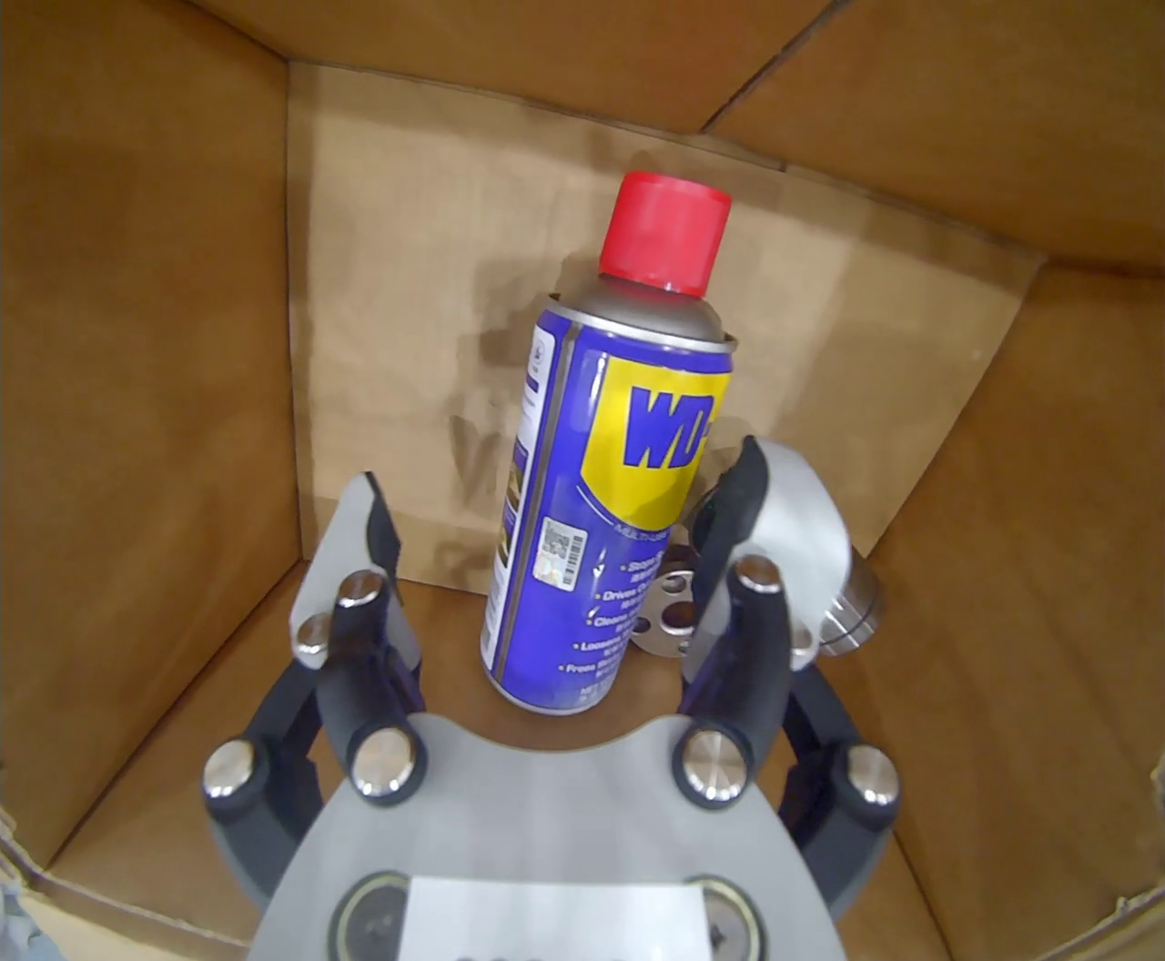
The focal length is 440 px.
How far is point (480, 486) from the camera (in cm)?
20.6
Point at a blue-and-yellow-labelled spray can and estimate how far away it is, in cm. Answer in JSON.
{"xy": [629, 369], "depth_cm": 11.3}
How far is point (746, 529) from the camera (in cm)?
8.4
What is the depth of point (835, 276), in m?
0.158
